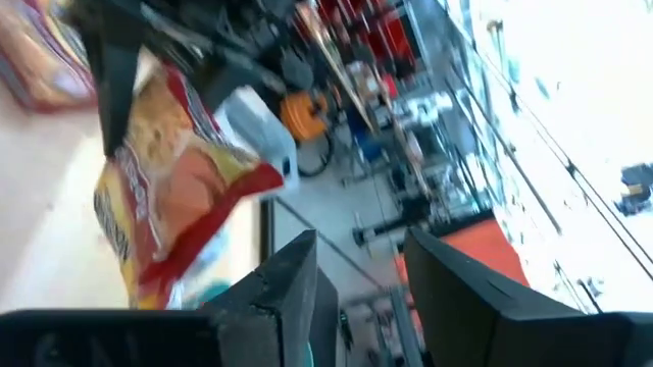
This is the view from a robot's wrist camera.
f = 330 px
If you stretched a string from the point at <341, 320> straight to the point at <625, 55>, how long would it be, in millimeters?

approximately 3620 millimeters

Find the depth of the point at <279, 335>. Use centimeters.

approximately 5.8 centimeters

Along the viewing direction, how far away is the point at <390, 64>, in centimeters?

approximately 428.7 centimeters

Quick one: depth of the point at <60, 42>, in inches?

approximately 12.4 inches

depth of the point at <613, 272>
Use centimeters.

approximately 317.5 centimeters

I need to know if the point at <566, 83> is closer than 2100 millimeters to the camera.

no

